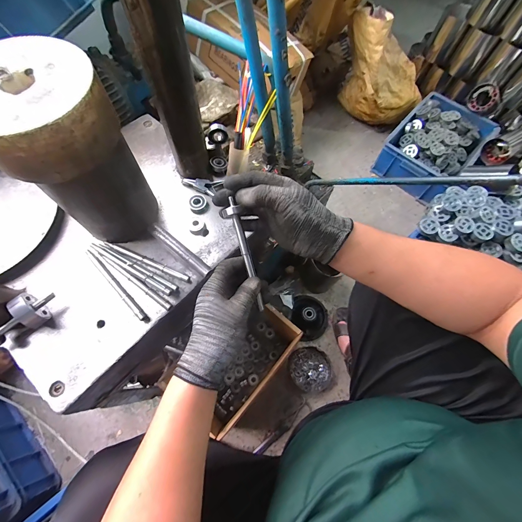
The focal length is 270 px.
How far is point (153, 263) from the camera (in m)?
0.466
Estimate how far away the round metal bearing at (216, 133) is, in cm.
52.8
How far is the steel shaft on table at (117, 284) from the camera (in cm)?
45.4
